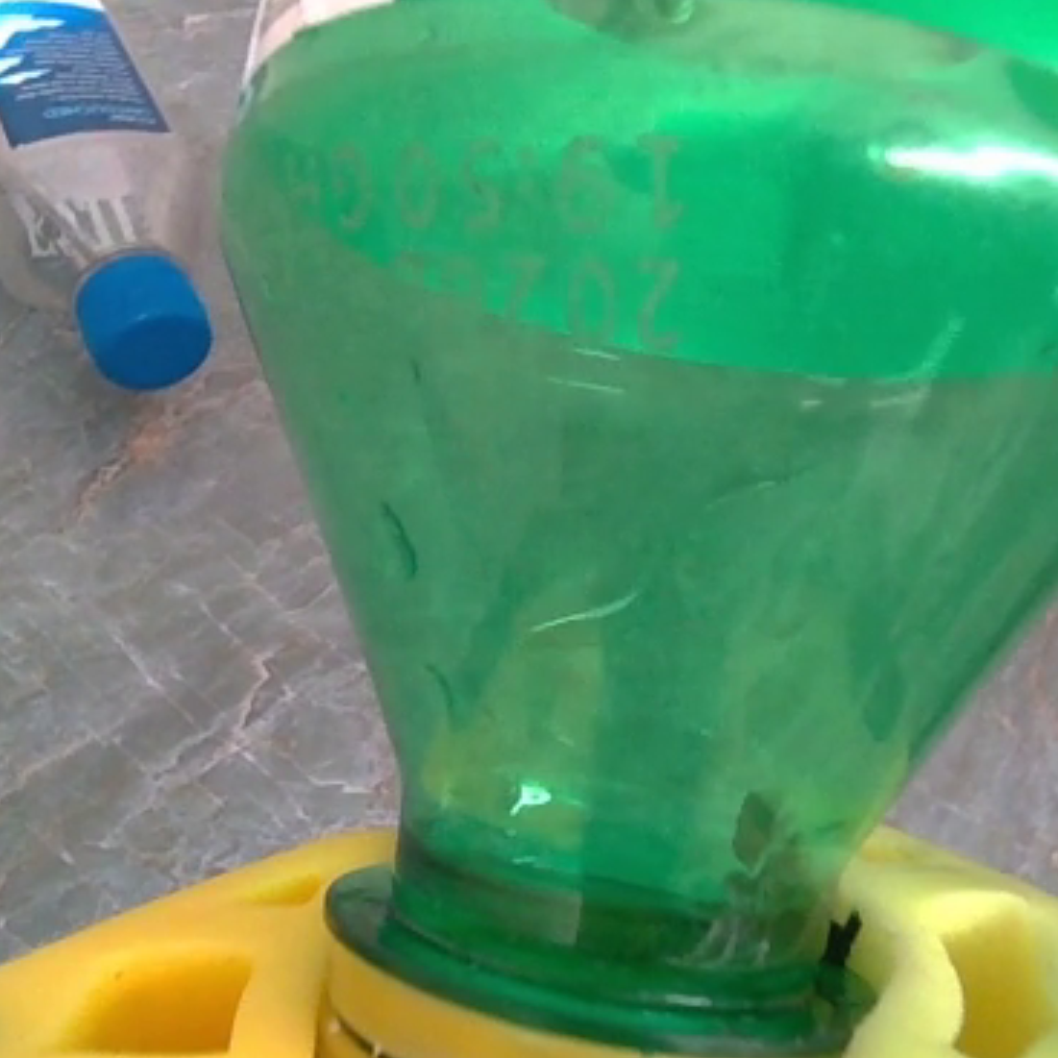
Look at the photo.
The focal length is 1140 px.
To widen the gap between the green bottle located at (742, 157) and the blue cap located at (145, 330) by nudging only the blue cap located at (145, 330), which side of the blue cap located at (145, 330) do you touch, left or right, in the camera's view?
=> Right
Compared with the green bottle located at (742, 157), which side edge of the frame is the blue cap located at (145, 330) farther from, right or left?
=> Right
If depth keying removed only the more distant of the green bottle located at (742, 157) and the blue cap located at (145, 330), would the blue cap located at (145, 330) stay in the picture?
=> No
